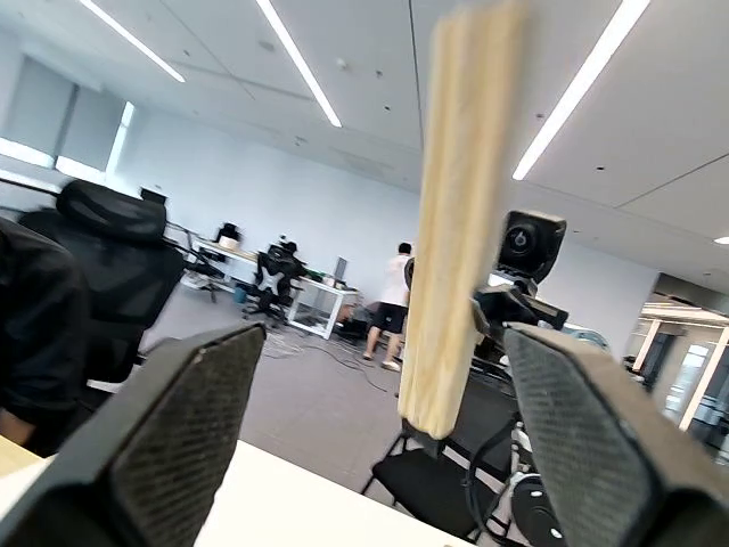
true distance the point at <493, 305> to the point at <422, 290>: 37 mm
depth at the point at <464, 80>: 150 mm
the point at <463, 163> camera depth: 158 mm
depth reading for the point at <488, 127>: 151 mm
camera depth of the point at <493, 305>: 173 mm
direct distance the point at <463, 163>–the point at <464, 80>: 34 mm
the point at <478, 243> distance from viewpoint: 167 mm
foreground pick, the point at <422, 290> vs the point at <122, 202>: the point at <422, 290>
